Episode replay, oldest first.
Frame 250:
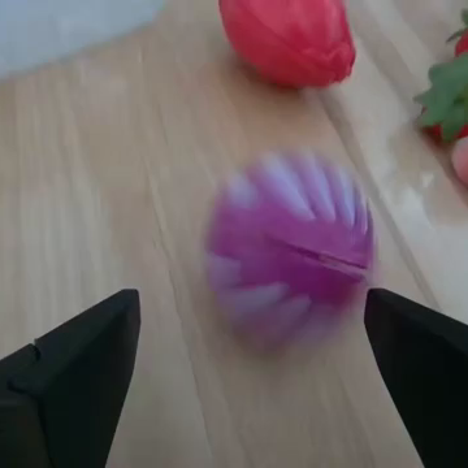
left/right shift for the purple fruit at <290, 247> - 1.0 cm right
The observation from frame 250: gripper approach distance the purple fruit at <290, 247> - 1.1 cm
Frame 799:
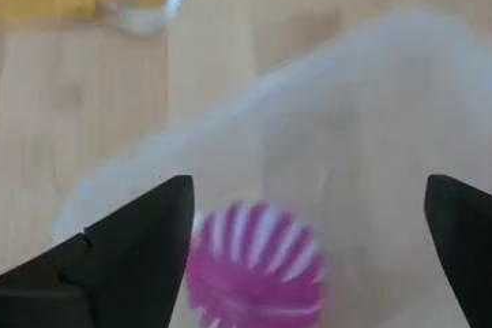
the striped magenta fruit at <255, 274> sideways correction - 1.7 cm left
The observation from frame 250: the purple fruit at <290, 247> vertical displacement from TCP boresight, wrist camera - 1.3 cm up
